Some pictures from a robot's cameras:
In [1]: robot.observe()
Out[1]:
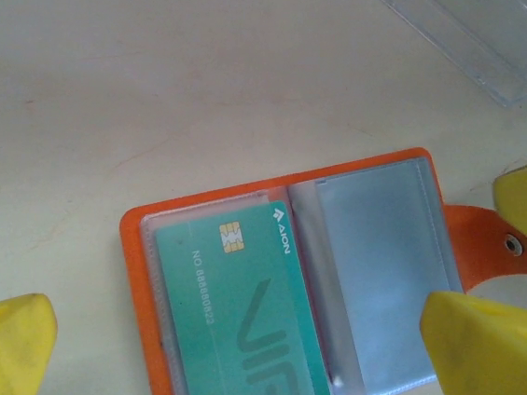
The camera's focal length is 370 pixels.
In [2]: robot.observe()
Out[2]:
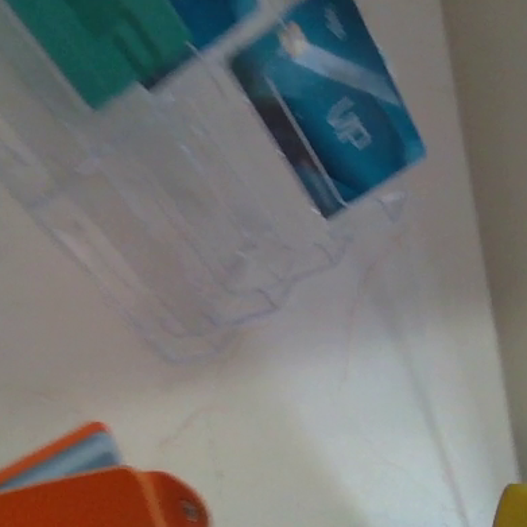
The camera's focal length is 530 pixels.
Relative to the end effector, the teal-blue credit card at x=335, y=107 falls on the right.
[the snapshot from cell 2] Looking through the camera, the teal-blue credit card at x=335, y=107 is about 8.8 inches away.
